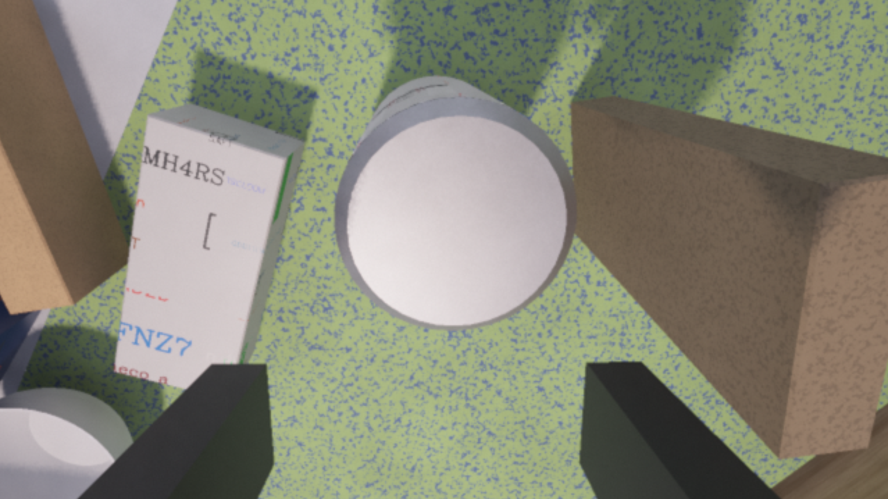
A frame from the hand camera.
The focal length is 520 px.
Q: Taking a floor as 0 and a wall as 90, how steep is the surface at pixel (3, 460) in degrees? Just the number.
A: 60
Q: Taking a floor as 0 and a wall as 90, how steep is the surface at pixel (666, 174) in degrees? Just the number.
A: 90
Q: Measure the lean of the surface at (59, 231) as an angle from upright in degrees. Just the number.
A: 0
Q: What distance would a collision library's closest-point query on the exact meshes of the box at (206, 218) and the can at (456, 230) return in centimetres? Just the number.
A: 2.9
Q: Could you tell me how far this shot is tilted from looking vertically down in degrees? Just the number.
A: 21
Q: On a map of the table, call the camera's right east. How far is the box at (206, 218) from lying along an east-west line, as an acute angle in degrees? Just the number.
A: 71
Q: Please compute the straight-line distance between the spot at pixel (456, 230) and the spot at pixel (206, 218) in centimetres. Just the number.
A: 12.5
